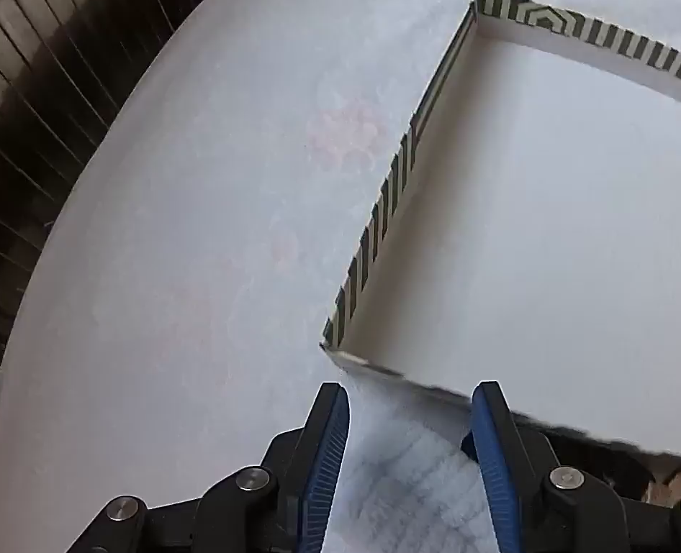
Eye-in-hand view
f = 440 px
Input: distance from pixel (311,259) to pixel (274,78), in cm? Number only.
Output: 12.6
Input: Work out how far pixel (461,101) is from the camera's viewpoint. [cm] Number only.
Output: 21.9
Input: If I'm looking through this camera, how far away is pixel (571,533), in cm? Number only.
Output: 5.9
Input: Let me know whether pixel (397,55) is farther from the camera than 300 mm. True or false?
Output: false
